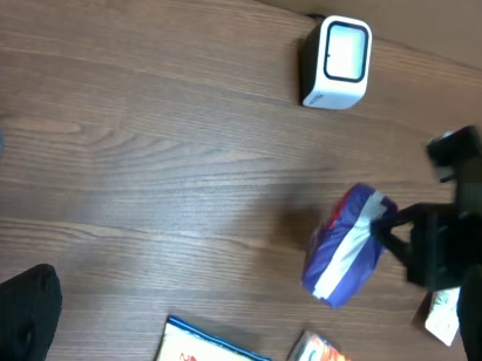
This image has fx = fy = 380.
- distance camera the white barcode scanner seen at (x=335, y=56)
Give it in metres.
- ~0.555 m.
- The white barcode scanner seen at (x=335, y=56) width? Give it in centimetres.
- ~9.9 cm.
